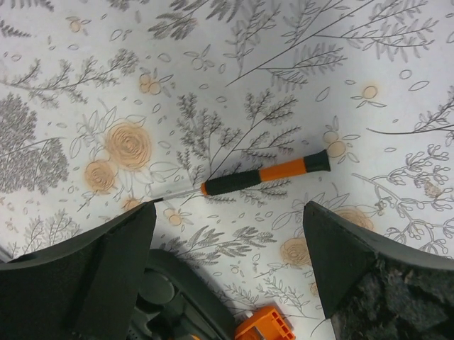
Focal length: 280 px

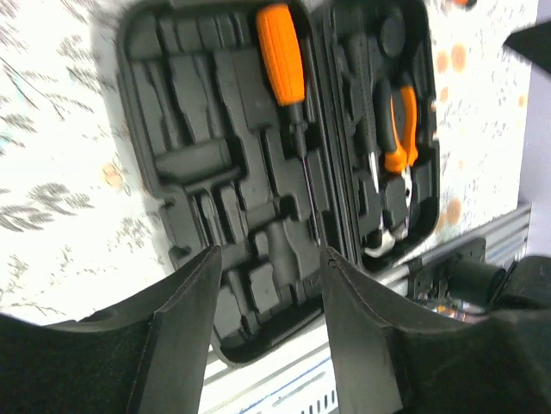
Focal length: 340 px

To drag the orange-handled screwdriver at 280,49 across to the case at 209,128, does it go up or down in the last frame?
down

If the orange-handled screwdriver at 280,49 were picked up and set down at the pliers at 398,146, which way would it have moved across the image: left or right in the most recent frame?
right

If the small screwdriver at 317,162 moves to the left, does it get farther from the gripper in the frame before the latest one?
no

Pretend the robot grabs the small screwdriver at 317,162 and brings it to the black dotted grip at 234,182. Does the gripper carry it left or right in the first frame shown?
left

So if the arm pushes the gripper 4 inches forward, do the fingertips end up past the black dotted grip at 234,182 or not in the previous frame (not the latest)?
yes

